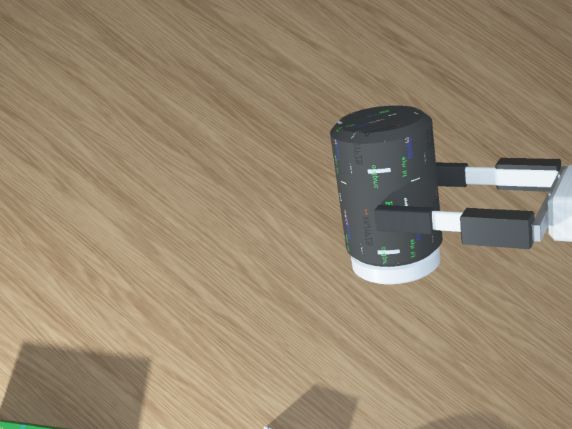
How much farther into the scene does the spot at [131, 13] lie than the spot at [5, 428]? Answer in centimetres. Answer: Approximately 20 centimeters.
Say which is more distant from the camera: the spot at [491, 96] or the spot at [431, 123]. Answer: The spot at [491, 96], by depth.
Could you figure out which of the spot at [395, 138] and the spot at [24, 427] is farther away? Answer: The spot at [24, 427], it's more distant.
